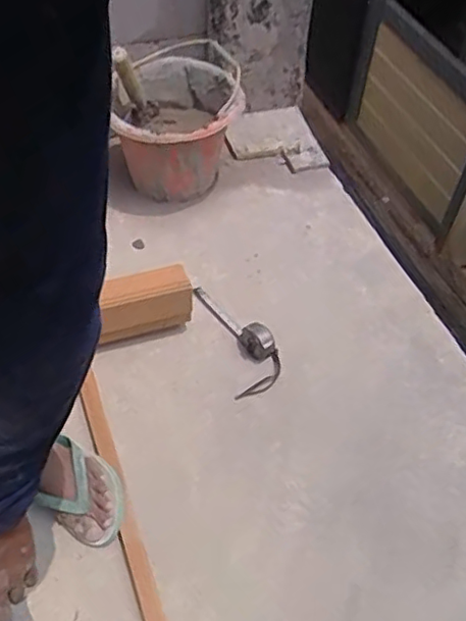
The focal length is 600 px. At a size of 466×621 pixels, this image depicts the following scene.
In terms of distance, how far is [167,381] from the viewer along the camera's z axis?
3.411 ft

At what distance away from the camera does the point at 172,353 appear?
1.069 m

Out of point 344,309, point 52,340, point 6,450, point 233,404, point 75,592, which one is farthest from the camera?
point 344,309

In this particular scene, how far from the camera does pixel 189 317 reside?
1.082m

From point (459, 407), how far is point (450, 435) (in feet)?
0.217

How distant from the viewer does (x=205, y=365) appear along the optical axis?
105.3 centimetres

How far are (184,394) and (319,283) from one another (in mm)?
396

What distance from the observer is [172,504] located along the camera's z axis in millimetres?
917

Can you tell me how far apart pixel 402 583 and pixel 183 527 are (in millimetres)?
331

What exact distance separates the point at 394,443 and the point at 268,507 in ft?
0.861

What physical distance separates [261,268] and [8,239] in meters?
0.924

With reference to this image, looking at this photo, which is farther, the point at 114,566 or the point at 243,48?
the point at 243,48

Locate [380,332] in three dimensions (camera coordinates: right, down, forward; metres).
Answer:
(0.281, 0.049, 1.169)

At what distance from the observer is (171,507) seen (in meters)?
0.914

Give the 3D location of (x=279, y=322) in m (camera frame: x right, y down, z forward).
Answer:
(0.092, 0.030, 1.204)

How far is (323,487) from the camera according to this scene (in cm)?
90.4

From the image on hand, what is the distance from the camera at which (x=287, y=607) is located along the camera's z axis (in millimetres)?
789

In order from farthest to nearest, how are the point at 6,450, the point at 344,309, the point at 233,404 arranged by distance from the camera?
the point at 344,309, the point at 233,404, the point at 6,450

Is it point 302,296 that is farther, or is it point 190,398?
point 302,296

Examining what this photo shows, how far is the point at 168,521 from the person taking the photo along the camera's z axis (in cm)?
89.8

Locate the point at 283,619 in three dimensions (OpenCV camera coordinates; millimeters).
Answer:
(73, 428, 779)

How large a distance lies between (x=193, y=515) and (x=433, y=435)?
1.389 ft
